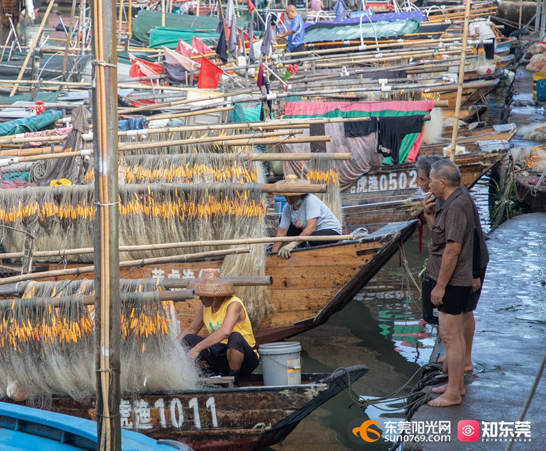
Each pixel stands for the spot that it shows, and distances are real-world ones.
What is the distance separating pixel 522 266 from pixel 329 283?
11.6ft

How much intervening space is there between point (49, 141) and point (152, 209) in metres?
3.24

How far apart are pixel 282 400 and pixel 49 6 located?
19.5 metres

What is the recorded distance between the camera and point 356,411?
41.7 ft

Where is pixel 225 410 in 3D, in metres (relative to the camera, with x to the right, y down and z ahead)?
(-0.39, 1.50, 9.73)

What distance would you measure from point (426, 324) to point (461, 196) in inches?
331

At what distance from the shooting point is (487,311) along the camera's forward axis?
1286 cm

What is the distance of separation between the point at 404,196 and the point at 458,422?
11.7 m

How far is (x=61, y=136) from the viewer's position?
1547cm

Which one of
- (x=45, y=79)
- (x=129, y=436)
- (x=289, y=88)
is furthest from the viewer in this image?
(x=45, y=79)

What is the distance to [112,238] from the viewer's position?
6562mm

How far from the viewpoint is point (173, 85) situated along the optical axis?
32.4 metres

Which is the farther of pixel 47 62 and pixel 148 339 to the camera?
pixel 47 62

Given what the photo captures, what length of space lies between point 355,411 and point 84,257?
3593 millimetres

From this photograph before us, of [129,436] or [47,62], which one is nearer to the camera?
[129,436]

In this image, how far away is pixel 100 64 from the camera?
6.27m

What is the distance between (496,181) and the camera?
26.8 m

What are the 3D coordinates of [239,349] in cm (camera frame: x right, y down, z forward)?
(-29, 108, 1043)

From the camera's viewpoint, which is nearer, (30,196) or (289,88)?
(30,196)

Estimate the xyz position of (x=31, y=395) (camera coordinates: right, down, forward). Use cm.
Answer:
(-202, 142, 1000)

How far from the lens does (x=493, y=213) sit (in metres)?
25.6

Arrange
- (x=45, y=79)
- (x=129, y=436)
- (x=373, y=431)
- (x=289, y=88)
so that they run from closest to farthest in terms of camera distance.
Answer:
(x=129, y=436) → (x=373, y=431) → (x=289, y=88) → (x=45, y=79)

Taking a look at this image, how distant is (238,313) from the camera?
10.6 meters
